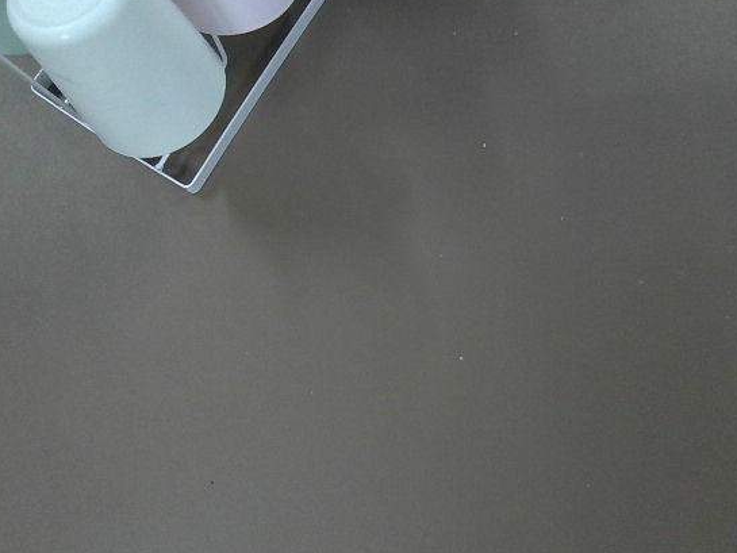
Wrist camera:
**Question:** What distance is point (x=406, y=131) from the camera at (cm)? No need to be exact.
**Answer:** 40 centimeters

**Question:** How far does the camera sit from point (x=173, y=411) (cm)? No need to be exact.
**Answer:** 39 centimeters

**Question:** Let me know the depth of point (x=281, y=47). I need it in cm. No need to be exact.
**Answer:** 41 centimeters

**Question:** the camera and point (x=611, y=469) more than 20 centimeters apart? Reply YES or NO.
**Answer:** YES

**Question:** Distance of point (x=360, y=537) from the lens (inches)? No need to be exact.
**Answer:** 15 inches

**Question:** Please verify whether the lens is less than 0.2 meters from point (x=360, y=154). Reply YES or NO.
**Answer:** NO

